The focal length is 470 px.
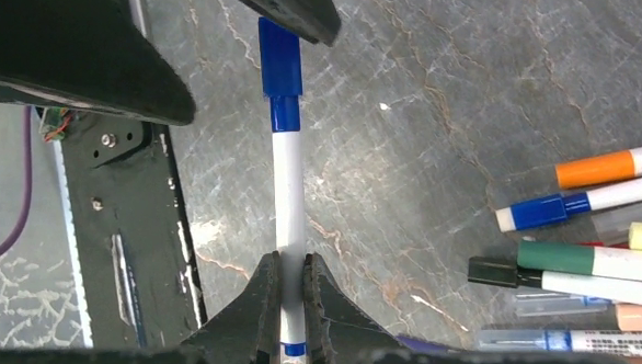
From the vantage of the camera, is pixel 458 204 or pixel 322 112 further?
pixel 322 112

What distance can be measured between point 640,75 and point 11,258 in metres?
0.497

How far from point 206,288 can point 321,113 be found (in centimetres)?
14.5

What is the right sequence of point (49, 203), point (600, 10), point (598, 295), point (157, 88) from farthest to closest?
point (49, 203) → point (600, 10) → point (598, 295) → point (157, 88)

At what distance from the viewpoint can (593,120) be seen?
232 millimetres

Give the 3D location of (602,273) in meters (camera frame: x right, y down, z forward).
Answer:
(0.121, 0.040, 0.206)

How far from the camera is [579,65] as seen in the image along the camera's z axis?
23.6 centimetres

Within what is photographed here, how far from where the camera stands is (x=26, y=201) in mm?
415

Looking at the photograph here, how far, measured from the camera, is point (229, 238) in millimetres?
320

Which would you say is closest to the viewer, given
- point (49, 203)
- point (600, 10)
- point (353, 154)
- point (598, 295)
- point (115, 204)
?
point (598, 295)

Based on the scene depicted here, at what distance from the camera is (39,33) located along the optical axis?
12.1cm

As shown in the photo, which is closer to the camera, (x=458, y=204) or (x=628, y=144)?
(x=628, y=144)

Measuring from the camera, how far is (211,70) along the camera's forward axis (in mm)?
339

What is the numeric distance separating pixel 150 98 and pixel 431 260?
0.172 m

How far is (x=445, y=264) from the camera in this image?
25.5cm

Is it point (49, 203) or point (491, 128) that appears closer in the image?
point (491, 128)

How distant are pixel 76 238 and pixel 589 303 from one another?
1.216ft

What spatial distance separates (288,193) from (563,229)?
0.504ft

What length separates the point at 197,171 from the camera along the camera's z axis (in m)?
0.338

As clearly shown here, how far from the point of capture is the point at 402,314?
263 mm

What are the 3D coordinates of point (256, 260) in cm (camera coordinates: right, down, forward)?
(-4.3, 5.2, 30.9)

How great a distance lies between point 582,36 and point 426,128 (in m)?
0.084

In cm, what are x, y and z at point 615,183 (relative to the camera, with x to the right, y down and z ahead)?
(13.6, 0.1, 22.4)
